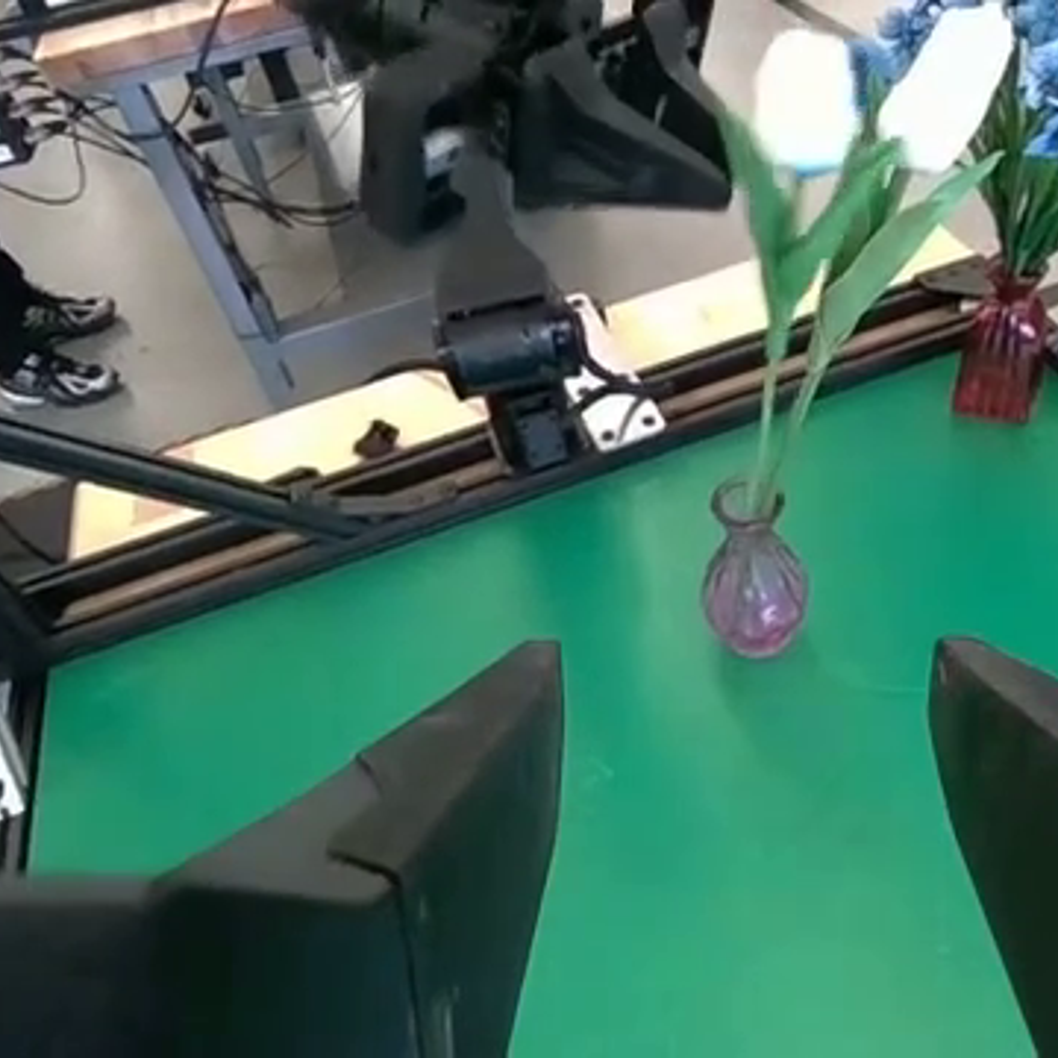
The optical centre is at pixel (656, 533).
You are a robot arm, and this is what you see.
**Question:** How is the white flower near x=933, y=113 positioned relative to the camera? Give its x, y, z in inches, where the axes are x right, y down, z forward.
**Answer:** (4.1, -5.9, 13.9)

